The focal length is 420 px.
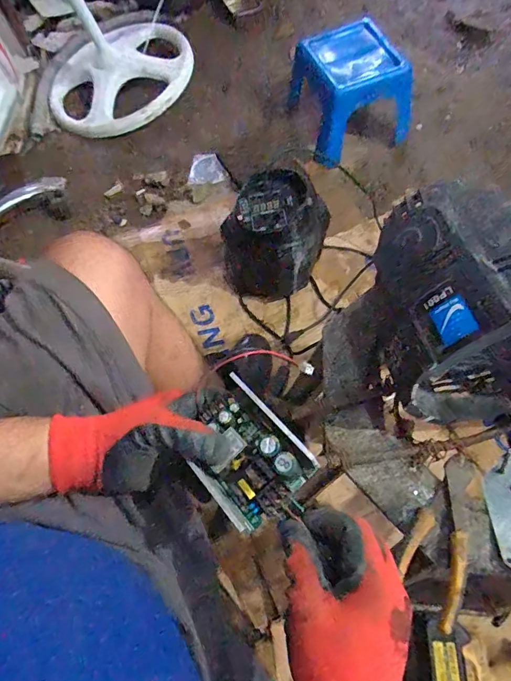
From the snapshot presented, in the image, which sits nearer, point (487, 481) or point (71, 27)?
point (487, 481)

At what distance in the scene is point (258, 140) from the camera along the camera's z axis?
1248 mm

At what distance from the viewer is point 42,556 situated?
1.091 ft

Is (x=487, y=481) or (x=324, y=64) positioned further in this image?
(x=324, y=64)

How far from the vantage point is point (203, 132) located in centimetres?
126.7

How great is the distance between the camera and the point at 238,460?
0.35 meters

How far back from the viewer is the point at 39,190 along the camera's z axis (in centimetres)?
106.7

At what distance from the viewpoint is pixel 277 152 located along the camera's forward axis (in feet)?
4.08

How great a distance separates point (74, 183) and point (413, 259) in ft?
3.44

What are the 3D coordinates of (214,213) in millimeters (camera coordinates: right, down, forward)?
(-110, -340, 1117)

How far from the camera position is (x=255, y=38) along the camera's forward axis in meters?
1.53

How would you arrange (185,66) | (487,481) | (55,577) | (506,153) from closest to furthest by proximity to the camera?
(55,577)
(487,481)
(506,153)
(185,66)

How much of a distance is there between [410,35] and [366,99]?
1.863 feet

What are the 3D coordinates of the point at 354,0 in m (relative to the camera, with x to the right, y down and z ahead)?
(0.383, -1.309, 1.606)

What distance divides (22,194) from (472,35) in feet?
5.09

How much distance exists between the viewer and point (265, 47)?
155.4 cm

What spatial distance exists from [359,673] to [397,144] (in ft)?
4.08

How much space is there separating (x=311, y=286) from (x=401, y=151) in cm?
52.8

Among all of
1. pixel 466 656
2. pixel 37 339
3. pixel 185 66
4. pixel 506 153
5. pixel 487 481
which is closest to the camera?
pixel 37 339

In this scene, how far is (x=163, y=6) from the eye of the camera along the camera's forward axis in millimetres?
1449

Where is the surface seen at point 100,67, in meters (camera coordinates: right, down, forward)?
(-0.464, -0.816, 1.249)

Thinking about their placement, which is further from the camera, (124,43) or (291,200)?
(124,43)

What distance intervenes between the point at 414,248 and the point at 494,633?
0.63m
